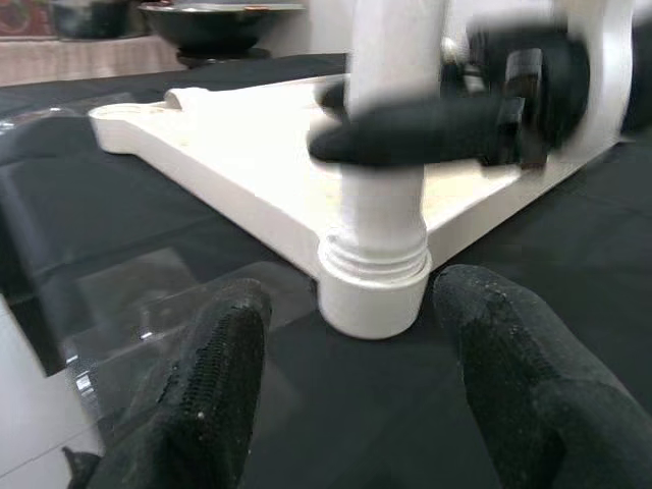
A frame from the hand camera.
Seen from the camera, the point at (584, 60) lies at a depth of 5.8in.
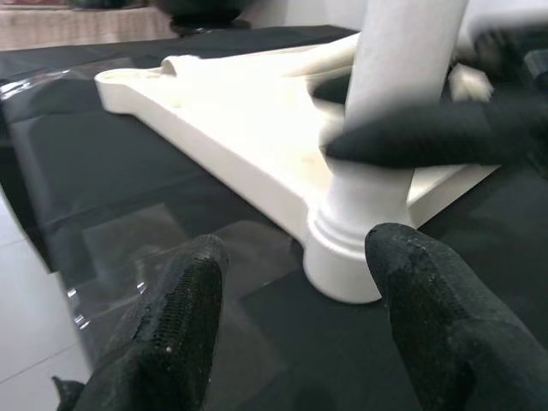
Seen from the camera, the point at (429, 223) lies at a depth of 9.8in.
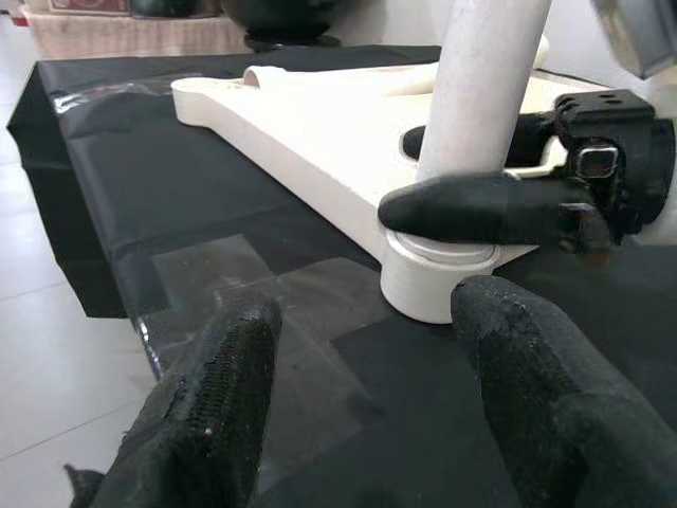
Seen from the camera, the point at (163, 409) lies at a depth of 2.5in.
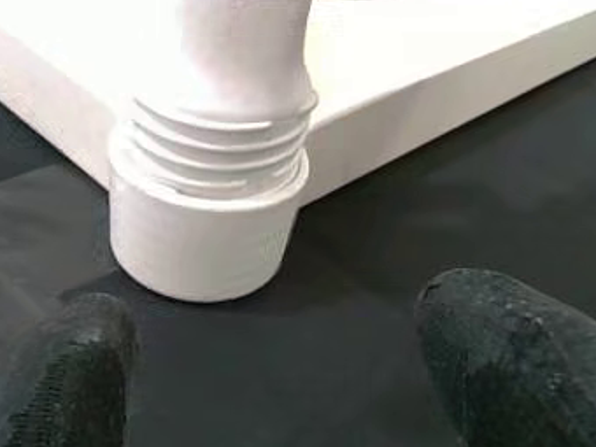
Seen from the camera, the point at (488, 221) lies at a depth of 10.5in.
